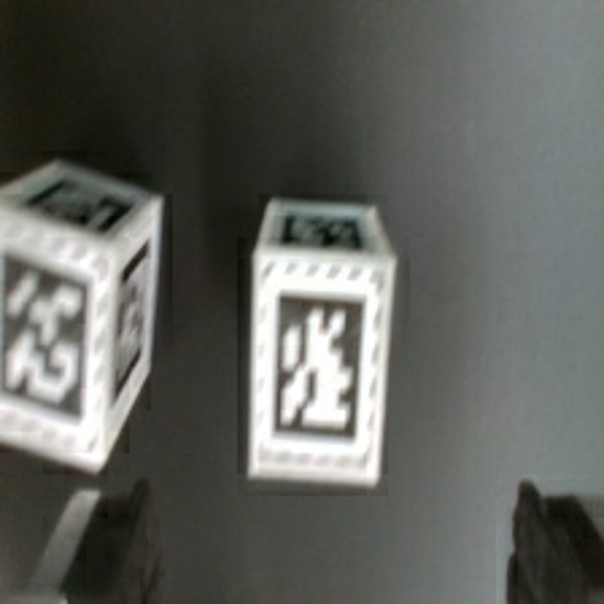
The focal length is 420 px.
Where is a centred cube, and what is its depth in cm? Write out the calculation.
Location: (324, 273)
Edges: (252, 338), (386, 346)
Span in the image = sqrt((386 - 252)^2 + (346 - 338)^2) = 134 px
Real span ≈ 3.1 cm
Distance from the camera = focal length * real span / span in the image = 420 * 3.1 / 134 = 9.7 cm
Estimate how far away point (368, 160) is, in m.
0.121
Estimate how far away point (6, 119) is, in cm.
11.9
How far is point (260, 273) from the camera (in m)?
0.095
